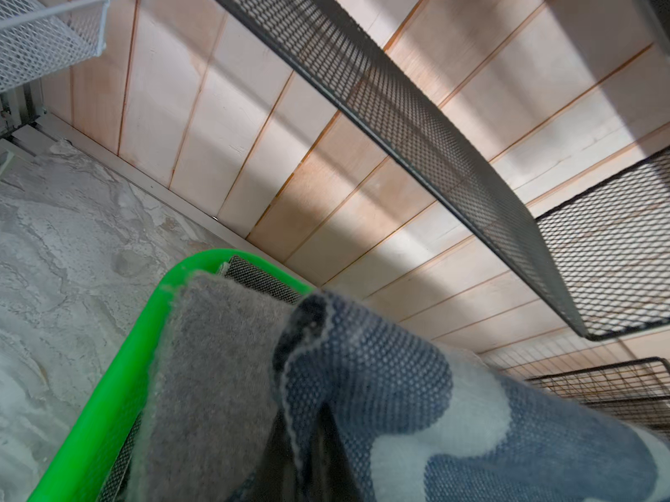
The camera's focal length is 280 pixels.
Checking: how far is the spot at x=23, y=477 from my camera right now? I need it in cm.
16.6 cm
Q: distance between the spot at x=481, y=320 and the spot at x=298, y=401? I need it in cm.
43.7 cm
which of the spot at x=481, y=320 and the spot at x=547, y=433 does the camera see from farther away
the spot at x=481, y=320
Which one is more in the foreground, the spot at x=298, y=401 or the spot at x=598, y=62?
the spot at x=298, y=401
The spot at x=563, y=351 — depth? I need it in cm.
46.6 cm
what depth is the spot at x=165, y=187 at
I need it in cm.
34.4 cm
